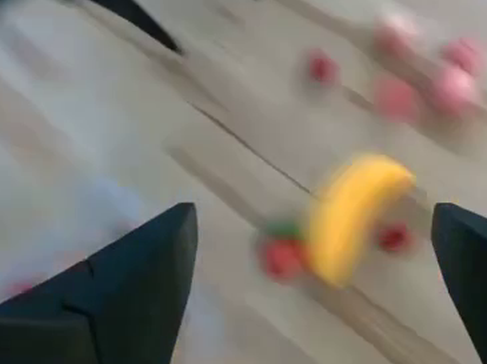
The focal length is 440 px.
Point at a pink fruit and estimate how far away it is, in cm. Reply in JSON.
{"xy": [396, 100], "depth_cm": 32.1}
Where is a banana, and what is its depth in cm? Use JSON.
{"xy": [370, 183], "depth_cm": 29.5}
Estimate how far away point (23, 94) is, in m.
0.395
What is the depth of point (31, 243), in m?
0.349
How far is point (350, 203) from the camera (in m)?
0.290
